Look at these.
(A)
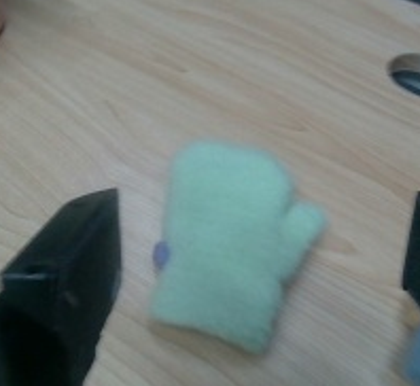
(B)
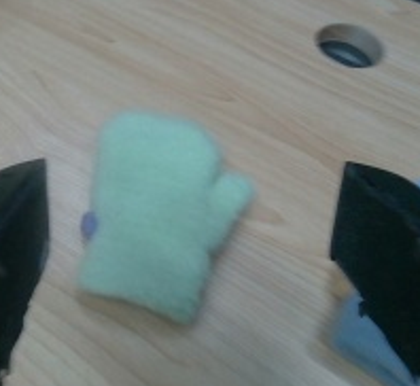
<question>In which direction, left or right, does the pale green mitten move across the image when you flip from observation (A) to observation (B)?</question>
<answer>Left.</answer>
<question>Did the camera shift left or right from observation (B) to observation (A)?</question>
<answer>Left.</answer>
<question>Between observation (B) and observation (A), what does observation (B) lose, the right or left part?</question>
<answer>Left.</answer>
